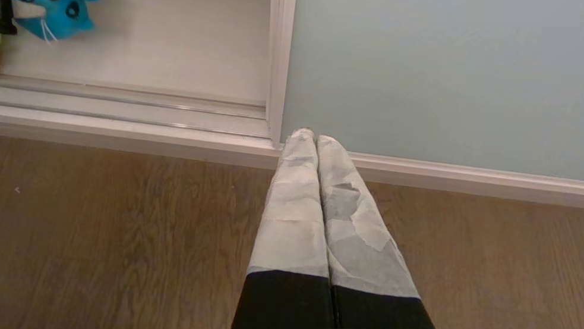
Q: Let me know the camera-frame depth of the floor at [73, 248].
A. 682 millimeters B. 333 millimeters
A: A.
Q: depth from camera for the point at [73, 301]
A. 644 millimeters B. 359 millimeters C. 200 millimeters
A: A.
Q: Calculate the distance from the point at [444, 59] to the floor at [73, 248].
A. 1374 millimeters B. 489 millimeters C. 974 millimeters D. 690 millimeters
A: D.
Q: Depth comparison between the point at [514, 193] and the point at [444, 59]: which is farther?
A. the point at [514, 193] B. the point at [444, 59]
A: A.
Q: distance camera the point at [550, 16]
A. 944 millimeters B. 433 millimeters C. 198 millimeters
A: B.
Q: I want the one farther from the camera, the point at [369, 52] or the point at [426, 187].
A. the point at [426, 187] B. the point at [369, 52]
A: A.
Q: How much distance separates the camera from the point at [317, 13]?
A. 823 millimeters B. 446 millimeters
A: B.
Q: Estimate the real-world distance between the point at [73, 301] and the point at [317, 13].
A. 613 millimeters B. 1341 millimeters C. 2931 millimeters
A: A.
